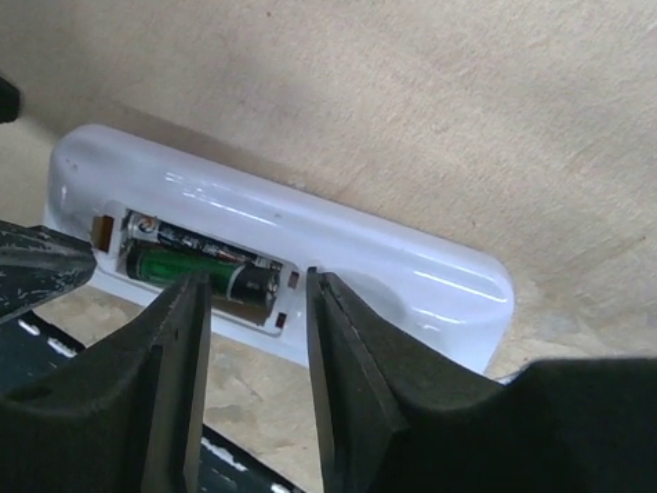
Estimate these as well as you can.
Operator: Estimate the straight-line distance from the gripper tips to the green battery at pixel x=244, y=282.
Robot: Distance is 1.4 centimeters.
